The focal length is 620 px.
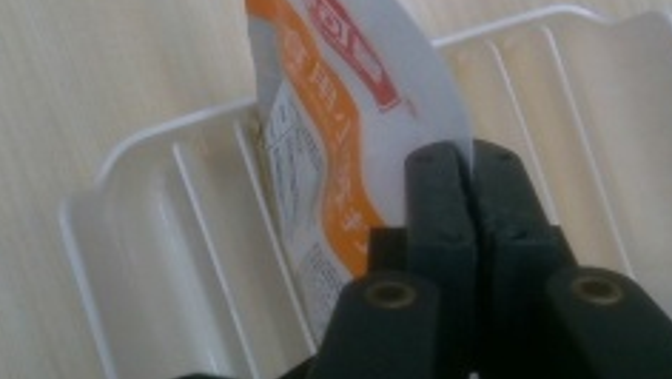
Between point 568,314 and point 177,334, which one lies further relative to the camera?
point 177,334

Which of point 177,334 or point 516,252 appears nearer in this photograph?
point 516,252

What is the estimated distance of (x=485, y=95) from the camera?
30.4 centimetres

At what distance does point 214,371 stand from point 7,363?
8.9 cm

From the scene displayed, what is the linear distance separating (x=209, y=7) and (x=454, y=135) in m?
0.214

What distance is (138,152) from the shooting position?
0.274 metres

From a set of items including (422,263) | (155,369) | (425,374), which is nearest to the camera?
(425,374)

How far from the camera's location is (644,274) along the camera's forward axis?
302 millimetres

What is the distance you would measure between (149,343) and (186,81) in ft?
0.392

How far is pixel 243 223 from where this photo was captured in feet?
0.969

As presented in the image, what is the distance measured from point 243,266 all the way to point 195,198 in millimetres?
39

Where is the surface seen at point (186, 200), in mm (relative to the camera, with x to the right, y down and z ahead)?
(-67, 5, 294)

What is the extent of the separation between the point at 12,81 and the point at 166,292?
11.8 cm

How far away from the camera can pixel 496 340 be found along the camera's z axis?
80 millimetres

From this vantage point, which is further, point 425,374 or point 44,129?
point 44,129

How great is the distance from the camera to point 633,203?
0.999 ft

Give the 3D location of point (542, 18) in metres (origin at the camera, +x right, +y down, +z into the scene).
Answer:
(0.096, -0.080, 0.276)

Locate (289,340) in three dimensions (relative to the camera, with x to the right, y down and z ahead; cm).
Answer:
(-2.1, 7.0, 29.7)

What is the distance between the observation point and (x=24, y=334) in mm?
291

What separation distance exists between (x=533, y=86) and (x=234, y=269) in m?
0.172

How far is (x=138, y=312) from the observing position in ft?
0.952

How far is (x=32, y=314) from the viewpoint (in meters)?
0.291

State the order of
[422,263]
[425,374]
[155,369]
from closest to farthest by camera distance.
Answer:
[425,374], [422,263], [155,369]
